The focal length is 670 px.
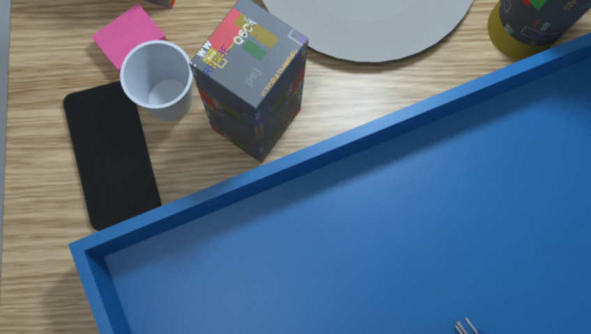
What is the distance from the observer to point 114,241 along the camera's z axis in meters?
0.631

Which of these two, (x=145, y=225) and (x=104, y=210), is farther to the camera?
(x=104, y=210)

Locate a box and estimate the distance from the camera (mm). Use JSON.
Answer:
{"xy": [251, 77], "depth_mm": 525}

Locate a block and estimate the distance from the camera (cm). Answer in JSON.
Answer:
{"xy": [127, 35], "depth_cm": 71.1}

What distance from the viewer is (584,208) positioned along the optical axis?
0.706m

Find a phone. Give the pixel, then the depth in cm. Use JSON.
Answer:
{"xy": [111, 154], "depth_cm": 69.9}

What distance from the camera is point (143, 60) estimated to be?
2.199 feet

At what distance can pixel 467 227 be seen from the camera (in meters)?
0.698

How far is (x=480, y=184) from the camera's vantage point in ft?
2.325

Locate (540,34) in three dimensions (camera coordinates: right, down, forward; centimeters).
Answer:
(24.8, -13.4, 67.6)

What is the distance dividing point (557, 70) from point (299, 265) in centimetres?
35.5

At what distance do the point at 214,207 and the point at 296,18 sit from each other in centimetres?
22.7

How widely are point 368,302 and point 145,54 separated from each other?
1.100ft

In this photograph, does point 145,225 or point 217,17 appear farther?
point 217,17

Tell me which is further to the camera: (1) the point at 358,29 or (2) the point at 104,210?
(1) the point at 358,29

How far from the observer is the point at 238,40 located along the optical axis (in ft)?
1.744

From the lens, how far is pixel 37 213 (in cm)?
69.3

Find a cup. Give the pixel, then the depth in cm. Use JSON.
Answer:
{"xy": [159, 79], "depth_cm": 71.7}

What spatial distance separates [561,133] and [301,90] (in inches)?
11.56

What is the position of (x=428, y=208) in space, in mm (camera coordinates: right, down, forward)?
(139, 44, 702)

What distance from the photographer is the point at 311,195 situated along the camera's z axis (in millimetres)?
701
